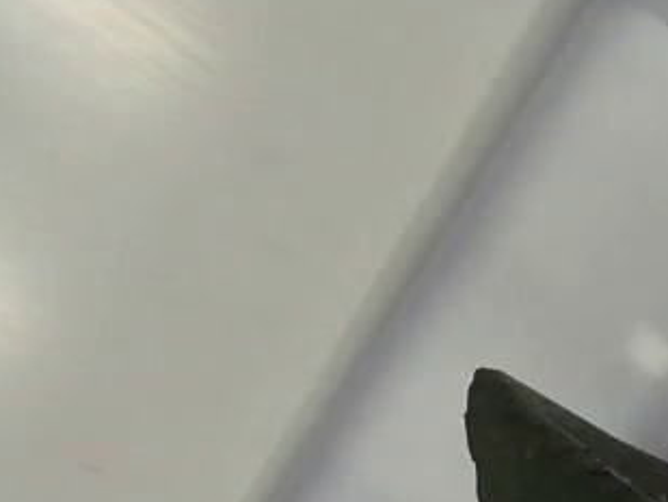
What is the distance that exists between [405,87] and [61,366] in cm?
18.5

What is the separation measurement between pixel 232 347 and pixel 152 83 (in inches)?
4.50

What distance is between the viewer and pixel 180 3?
1.140ft

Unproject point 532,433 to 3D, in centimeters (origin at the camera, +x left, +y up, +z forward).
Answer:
(-2.7, -2.5, 11.7)

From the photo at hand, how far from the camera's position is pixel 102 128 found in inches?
13.73

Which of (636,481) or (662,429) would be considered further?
(662,429)

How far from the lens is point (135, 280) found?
351 millimetres

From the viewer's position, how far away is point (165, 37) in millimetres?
348

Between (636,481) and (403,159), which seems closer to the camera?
(636,481)

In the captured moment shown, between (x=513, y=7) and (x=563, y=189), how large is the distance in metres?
0.075

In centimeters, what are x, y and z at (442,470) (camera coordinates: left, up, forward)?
(-4.4, -9.0, 35.2)

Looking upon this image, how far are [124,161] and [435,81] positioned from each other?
0.131 m

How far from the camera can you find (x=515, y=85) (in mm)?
348

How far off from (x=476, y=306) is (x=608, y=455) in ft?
0.812

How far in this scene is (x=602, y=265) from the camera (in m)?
0.350

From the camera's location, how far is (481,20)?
1.142 feet

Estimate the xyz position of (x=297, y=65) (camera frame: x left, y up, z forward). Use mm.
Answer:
(16, 75, 348)

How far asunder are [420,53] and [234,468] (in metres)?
0.187

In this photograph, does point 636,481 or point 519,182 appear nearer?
point 636,481

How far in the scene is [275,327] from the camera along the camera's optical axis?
1.155ft

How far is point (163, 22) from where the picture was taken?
1.140ft
